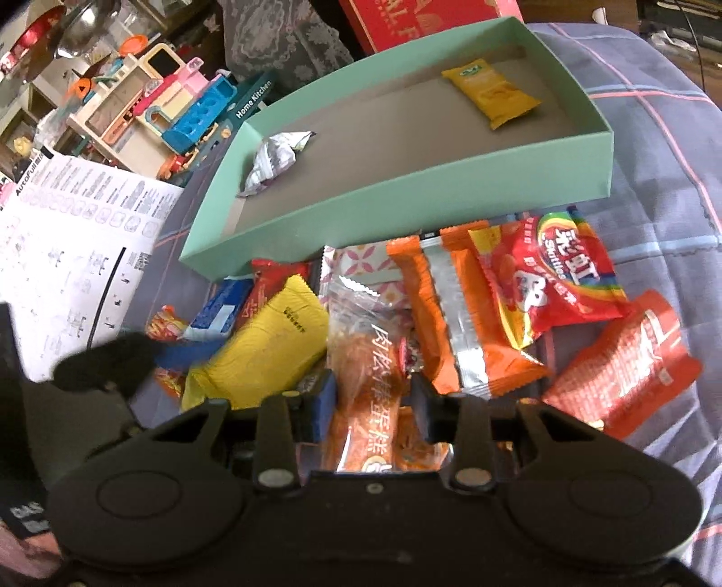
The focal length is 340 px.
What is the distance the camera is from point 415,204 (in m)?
0.219

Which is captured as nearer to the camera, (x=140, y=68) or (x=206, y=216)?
(x=206, y=216)

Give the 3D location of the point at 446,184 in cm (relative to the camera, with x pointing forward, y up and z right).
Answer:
(19.9, 7.1, 4.6)

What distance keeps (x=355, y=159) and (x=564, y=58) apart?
26.6 centimetres

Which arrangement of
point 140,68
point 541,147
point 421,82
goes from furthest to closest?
point 140,68
point 421,82
point 541,147

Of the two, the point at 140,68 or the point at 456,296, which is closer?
the point at 456,296

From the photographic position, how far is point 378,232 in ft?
0.818

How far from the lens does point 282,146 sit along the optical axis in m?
0.337

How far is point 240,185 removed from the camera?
15.15 inches

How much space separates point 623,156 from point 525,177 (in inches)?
3.91

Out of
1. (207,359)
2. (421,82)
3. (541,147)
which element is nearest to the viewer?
(541,147)

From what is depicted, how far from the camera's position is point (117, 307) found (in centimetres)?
49.5

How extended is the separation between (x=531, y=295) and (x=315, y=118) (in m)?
0.365

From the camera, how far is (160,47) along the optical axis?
693 millimetres

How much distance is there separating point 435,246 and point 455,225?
39 mm

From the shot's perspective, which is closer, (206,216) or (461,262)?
(461,262)

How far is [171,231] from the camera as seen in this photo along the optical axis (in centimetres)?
48.7

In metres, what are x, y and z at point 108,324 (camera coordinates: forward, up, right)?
(0.475, -0.048, -0.485)

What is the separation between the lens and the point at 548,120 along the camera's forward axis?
0.227 metres

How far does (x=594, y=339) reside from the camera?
0.153 meters

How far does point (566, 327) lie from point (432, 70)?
32.4cm

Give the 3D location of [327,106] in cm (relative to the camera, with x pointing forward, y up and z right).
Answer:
(37.7, 24.5, -5.8)

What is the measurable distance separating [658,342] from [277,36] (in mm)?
1181
